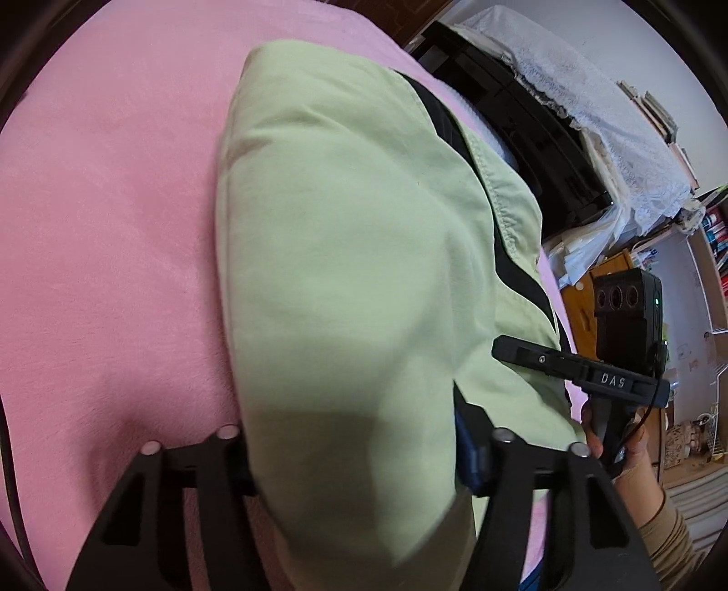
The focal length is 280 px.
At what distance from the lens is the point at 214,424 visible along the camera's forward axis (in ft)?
0.290

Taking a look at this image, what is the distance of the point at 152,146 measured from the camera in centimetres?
10.5

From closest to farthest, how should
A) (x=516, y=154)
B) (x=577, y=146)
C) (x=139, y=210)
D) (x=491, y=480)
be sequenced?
1. (x=491, y=480)
2. (x=139, y=210)
3. (x=577, y=146)
4. (x=516, y=154)

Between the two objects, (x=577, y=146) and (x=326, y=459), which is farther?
(x=577, y=146)

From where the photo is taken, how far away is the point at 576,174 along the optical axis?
0.692 meters

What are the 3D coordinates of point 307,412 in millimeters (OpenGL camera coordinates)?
(-13, -25, -63)

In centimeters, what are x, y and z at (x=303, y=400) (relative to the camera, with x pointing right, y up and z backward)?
(-1.4, -2.2, -6.3)

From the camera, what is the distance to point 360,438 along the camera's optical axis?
0.064m

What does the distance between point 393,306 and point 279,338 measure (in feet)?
0.103

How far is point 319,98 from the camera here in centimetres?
8.1

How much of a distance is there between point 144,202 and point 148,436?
4.01 inches

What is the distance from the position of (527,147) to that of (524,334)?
3.680 ft

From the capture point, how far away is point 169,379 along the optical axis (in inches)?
3.33

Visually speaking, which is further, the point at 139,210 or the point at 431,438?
the point at 139,210

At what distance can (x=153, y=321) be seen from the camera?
0.287ft

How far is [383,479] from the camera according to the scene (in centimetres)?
6.3

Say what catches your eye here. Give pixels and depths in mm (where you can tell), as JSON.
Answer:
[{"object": "black cabinet", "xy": [523, 113], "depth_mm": 811}, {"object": "tan sleeve", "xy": [659, 522]}, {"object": "light green garment", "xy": [355, 272], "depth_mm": 74}, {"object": "lace cloth", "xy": [614, 136]}, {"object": "pink blanket", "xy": [113, 227]}]

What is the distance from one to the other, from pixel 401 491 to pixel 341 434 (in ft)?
0.080
